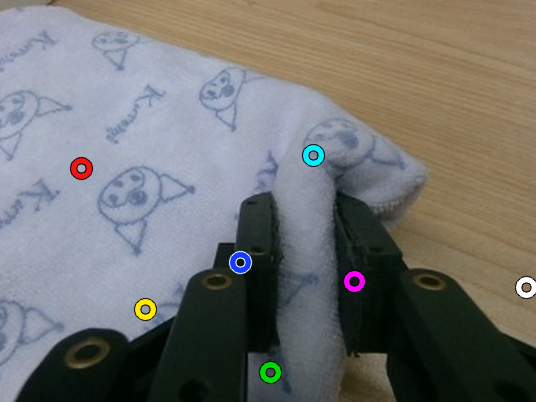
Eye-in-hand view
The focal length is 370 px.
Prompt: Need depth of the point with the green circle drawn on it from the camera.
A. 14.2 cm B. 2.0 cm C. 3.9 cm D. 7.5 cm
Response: D. 7.5 cm

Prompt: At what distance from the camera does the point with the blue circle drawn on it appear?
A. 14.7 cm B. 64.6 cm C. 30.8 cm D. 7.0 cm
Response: D. 7.0 cm

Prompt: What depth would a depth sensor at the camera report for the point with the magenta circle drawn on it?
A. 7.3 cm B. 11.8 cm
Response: A. 7.3 cm

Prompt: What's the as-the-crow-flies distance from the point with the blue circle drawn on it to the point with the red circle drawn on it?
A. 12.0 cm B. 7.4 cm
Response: B. 7.4 cm

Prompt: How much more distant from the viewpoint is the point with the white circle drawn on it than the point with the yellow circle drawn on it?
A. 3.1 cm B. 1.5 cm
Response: A. 3.1 cm

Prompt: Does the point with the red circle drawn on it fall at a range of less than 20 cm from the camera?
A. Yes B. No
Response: A. Yes

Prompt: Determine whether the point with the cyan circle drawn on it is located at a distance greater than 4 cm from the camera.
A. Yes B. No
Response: A. Yes

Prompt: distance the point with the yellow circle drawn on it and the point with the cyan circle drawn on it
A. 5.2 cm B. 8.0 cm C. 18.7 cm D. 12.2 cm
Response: A. 5.2 cm

